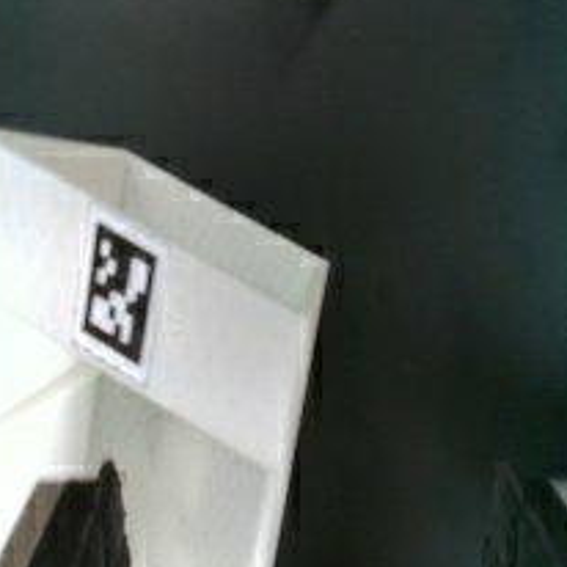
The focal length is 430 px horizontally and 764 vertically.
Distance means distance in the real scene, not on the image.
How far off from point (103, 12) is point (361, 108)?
0.139 metres

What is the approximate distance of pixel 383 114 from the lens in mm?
212

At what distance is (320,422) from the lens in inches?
9.00

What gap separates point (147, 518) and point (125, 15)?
0.504 ft

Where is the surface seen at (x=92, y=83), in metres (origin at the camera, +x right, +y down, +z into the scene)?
(-0.103, -0.060, 0.234)

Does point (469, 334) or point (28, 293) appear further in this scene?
point (469, 334)

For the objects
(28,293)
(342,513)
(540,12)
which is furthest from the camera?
(342,513)

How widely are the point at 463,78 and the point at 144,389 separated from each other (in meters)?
0.164

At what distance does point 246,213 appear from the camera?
226 millimetres

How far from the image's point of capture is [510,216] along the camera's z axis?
0.679ft

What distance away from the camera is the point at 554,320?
20.7 cm

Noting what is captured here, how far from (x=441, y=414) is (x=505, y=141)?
0.079m

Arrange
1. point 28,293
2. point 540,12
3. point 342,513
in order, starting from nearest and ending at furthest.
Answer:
point 28,293, point 540,12, point 342,513

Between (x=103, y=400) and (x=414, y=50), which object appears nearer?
(x=414, y=50)

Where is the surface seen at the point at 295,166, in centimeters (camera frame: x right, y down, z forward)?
(0.6, -3.3, 22.1)

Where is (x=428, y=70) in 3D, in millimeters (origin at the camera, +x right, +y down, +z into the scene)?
(69, -57, 208)

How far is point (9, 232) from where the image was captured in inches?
5.38

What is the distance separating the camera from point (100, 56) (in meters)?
0.233

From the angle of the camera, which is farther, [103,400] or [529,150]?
[103,400]

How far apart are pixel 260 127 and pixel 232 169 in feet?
0.062

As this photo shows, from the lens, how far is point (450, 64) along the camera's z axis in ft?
0.676

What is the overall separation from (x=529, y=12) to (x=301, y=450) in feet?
0.528

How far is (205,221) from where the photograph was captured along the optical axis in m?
0.227
